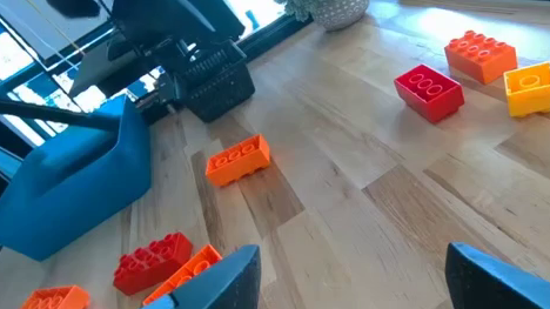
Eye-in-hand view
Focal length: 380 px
Lining the jaws up with the red block at 429,92 requires a translation of 81 mm right and 22 mm up.
To center the yellow block at 531,86 on the tool axis, the gripper moves 139 mm right and 32 mm up.
The along-axis distance from the fingertips to the yellow block at 531,86 works out to 184 mm.
For the fingertips to be even with the red block at 429,92, the arm must advance 237 mm.
